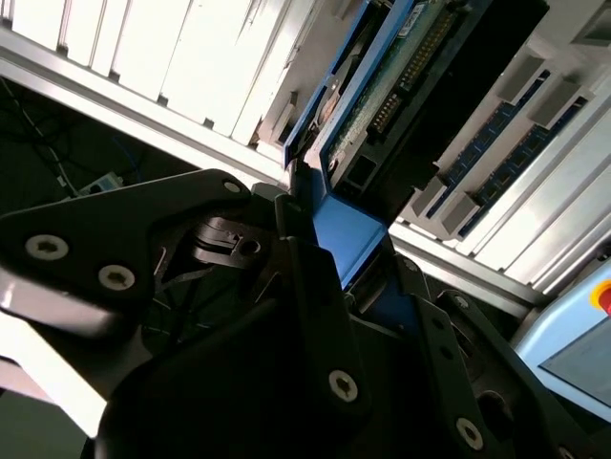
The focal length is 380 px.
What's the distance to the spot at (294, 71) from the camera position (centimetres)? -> 28.4 centimetres
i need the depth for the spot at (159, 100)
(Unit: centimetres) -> 30.4 centimetres
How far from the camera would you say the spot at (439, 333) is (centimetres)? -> 9.1 centimetres
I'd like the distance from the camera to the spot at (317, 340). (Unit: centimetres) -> 7.0 centimetres
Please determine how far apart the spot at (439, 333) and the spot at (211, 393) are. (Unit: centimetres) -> 5.7 centimetres
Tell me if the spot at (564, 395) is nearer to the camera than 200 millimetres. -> No
